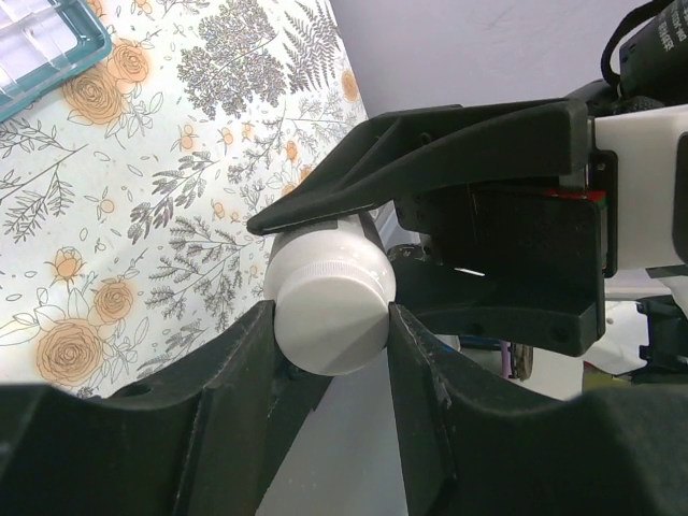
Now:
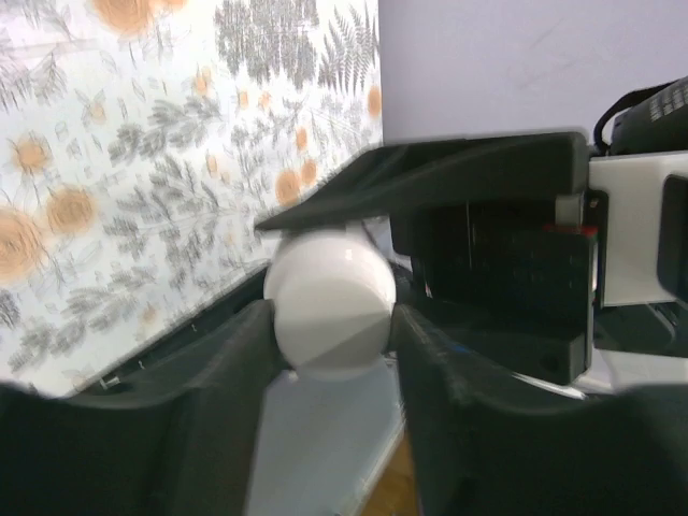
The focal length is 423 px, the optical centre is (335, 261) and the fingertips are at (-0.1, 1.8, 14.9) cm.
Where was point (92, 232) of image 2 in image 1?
[138, 311]
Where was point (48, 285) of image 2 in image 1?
[118, 370]
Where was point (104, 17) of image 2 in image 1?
[89, 122]
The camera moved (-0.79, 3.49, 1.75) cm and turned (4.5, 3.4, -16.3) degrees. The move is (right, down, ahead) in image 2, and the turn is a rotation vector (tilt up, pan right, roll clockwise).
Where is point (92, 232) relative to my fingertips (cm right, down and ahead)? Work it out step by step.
In image 1: (138, 311)
Lens distortion: small
With the camera's turn undone = (138, 311) rotated by (-4.5, -3.4, 16.3) degrees = (94, 283)
Disparity in y = 283 − 232 = 51 px
Pixels from centre = 283 − 261 = 22 px
Depth = (focal length × move down − pixels from centre × move ahead) / disparity = (423 × 3.49 − 22 × 1.75) / 51 = (1476.27 − 38.5) / 51 = 1437.77 / 51 = 28.2 cm
Right of the camera ≈ -16.4 cm
Down from the camera ≈ -2.0 cm
From the fingertips = (right, down, depth) − fingertips = (-16.4, -2.0, 28.2) − (-0.1, 1.8, 14.9) = (-16.3, -3.8, 13.3) cm
If I closed now, would that point be between the fingertips? no
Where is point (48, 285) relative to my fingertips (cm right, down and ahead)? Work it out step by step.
In image 1: (118, 370)
Lens distortion: small
With the camera's turn undone = (118, 370) rotated by (-4.5, -3.4, 16.3) degrees = (53, 337)
Disparity in y = 337 − 285 = 52 px
Pixels from centre = 337 − 261 = 76 px
Depth = (focal length × move down − pixels from centre × move ahead) / disparity = (423 × 3.49 − 76 × 1.75) / 52 = (1476.27 − 133) / 52 = 1343.27 / 52 = 25.8 cm
Right of the camera ≈ -17.8 cm
Down from the camera ≈ 1.5 cm
From the fingertips = (right, down, depth) − fingertips = (-17.8, 1.5, 25.8) − (-0.1, 1.8, 14.9) = (-17.7, -0.3, 10.9) cm
If I closed now, would that point be between the fingertips? no
